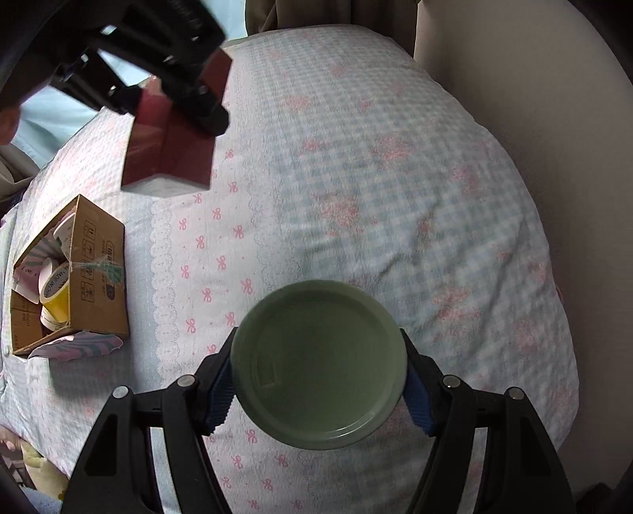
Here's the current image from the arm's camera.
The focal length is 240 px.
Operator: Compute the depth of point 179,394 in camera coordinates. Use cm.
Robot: 6.2
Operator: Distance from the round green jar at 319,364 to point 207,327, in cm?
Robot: 18.7
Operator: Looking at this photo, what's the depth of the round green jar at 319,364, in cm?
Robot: 8.1
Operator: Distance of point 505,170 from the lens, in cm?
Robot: 24.3
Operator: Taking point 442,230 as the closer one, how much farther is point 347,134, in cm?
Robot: 4.1
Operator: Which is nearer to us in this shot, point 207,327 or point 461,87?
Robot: point 207,327
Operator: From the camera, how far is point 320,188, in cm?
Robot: 25.3
